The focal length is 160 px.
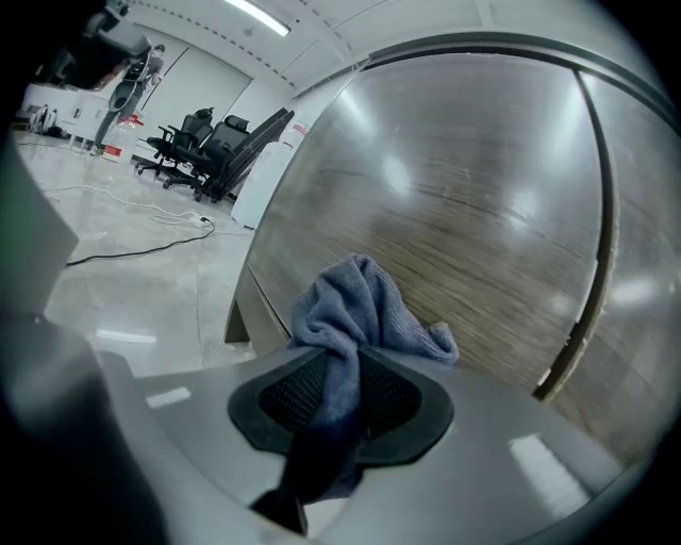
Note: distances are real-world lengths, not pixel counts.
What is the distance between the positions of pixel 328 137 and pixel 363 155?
0.313 feet

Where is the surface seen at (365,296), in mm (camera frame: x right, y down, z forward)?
(13, 19, 107)

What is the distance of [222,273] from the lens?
53.3cm

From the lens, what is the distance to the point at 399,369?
71 mm

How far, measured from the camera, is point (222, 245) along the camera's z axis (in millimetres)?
731

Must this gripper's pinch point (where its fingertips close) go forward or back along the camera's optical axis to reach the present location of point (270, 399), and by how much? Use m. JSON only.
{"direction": "back", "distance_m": 0.054}

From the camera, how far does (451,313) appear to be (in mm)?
82

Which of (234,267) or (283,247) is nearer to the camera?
(283,247)

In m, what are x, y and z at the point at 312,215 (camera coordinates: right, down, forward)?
(-0.038, -0.061, 0.176)

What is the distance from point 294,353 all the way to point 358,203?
0.425ft

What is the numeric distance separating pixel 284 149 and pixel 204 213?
86.7cm

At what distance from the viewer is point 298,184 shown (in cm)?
20.9

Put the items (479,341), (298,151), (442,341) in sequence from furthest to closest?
(298,151)
(442,341)
(479,341)

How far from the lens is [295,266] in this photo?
0.177 m

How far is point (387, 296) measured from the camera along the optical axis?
0.350 feet

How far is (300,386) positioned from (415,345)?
0.074m

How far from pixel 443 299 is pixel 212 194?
245.6 centimetres

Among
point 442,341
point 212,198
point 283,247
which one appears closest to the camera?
point 442,341

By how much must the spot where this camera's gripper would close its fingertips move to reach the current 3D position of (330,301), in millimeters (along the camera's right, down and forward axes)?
(-4, -30, 1)

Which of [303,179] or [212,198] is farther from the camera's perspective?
[212,198]

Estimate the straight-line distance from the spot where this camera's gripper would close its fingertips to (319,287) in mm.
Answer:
42

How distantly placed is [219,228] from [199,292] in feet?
2.513

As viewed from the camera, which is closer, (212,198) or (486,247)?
(486,247)

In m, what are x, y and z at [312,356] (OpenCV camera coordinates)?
(-0.020, 0.052, 0.087)

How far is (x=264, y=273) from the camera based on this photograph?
0.219 meters

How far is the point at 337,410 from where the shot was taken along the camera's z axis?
3.31 inches

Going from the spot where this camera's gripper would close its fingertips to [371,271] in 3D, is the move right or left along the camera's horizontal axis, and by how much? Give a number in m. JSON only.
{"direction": "right", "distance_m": 0.026}
